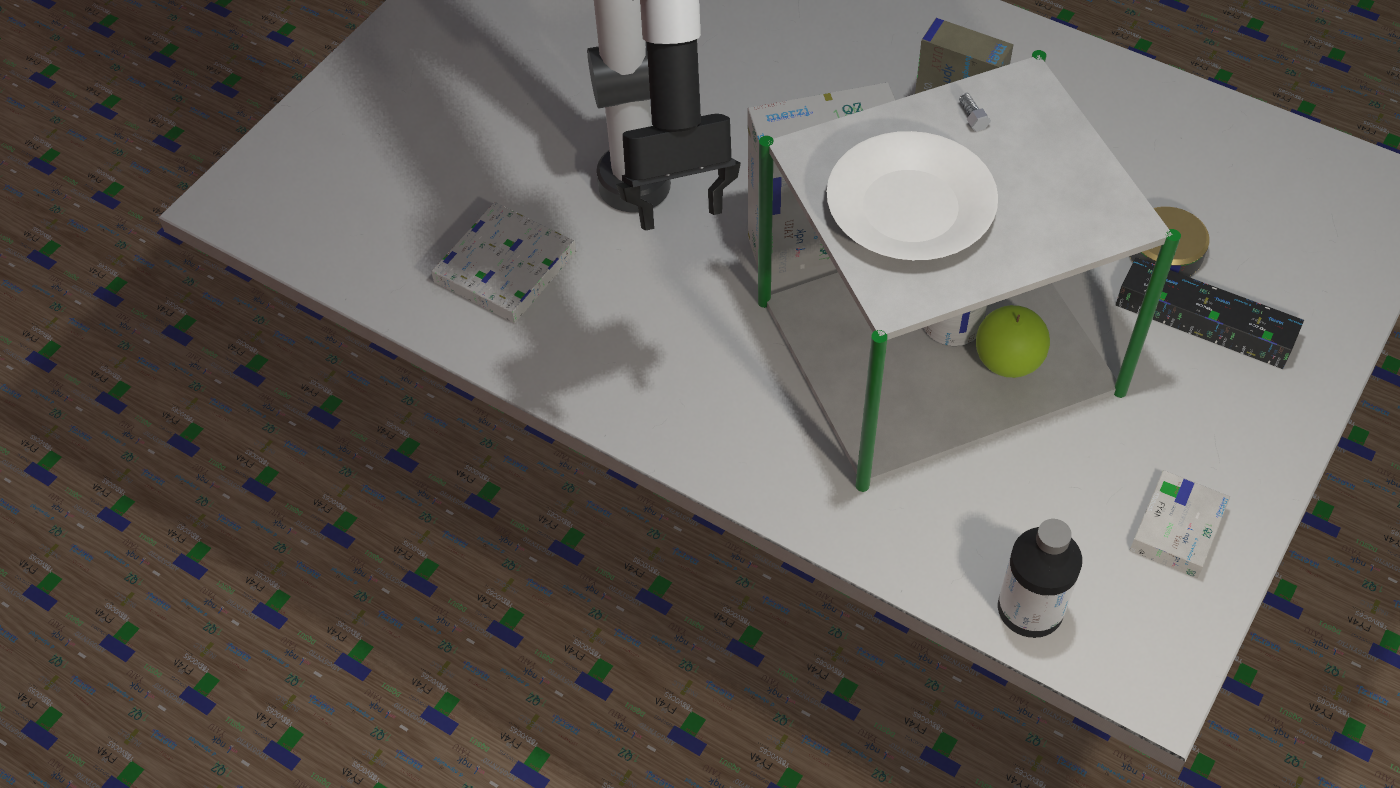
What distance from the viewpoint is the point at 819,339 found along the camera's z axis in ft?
5.751

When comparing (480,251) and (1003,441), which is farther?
(480,251)

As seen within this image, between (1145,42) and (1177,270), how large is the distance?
4.453ft

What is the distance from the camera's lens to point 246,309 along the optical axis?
2.695m

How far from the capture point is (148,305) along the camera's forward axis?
8.875 feet

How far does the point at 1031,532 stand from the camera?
148.9cm

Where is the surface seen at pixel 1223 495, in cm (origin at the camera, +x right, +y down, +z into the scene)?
(52.6, 10.2, 161.2)

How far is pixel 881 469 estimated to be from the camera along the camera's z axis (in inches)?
65.26

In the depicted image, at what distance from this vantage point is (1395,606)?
2.334 metres

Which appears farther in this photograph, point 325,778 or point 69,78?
point 69,78

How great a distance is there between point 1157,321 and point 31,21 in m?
2.332

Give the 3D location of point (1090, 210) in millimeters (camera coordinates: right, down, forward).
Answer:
(370, -174, 1520)

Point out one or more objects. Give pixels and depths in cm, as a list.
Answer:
- bottle (1040,579): 147.0 cm
- bolt (974,113): 156.9 cm

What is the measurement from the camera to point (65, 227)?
280.7 cm

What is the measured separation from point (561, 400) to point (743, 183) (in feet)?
1.201

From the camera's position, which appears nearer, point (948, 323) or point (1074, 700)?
point (1074, 700)

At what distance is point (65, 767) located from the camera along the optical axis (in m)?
2.246

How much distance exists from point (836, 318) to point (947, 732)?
2.481 ft
